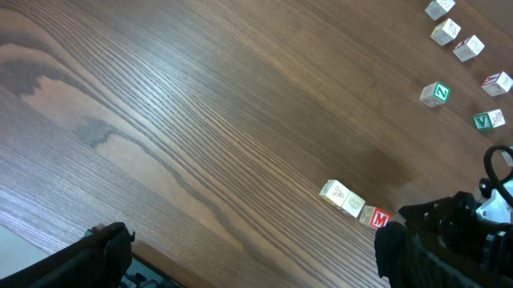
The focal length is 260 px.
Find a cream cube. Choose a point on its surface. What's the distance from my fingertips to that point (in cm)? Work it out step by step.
Where the fingertips would meet: pixel (254, 236), depth ≈ 9.5 cm
Cream cube: pixel (446, 31), depth ≈ 48.2 cm
Ahead = object depth − fingertip depth = 48.2 − 9.5 = 38.7 cm
Right of the fingertips ≈ 35.5 cm
Down from the fingertips ≈ -24.6 cm
Total distance = √(ahead² + right² + down²) = √(38.7² + 35.5² + (-24.6)²) = 58.0 cm
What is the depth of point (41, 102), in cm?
36.4
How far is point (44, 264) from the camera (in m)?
0.063
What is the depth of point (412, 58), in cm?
49.2
